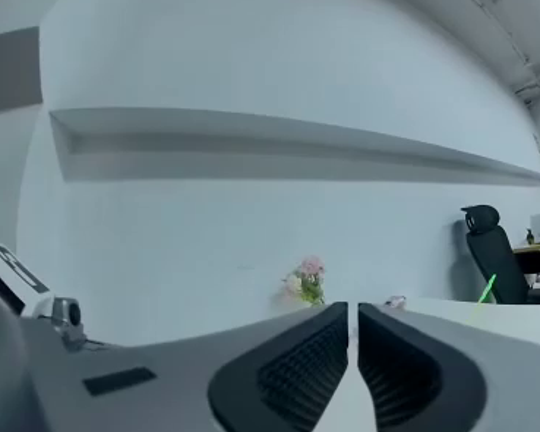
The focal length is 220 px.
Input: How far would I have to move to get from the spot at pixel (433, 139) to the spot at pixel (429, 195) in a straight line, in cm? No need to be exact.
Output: 31 centimetres.
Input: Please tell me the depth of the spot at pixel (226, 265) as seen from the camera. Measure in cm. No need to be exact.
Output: 71 centimetres.
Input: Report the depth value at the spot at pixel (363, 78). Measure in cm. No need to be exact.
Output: 82 centimetres.
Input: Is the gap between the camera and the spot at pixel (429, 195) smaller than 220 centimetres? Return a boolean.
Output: True
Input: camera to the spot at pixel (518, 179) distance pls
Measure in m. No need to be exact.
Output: 1.48 metres.
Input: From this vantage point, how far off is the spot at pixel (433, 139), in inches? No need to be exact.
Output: 34 inches.
